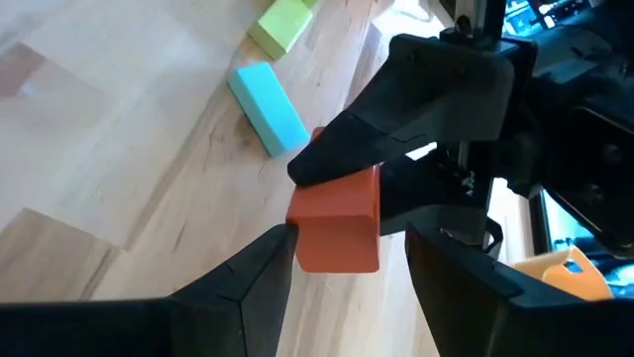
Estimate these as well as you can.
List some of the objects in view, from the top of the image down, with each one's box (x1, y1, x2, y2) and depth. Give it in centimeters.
- lime green block: [249, 0, 312, 60]; 23.3 cm
- turquoise block: [228, 62, 309, 157]; 20.8 cm
- orange plastic object: [514, 247, 613, 300]; 40.0 cm

